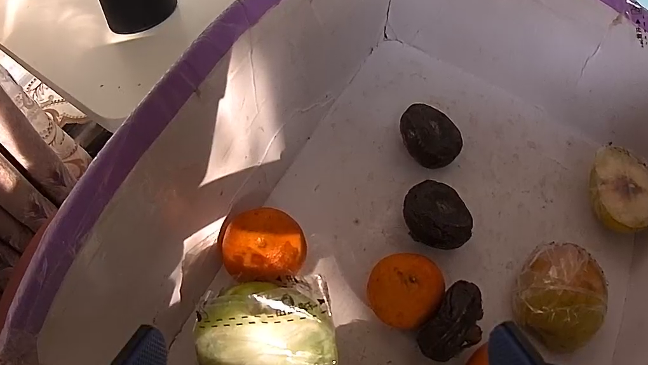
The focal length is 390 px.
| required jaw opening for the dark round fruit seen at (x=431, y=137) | 41 millimeters |
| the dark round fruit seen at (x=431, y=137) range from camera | 221 millimeters |
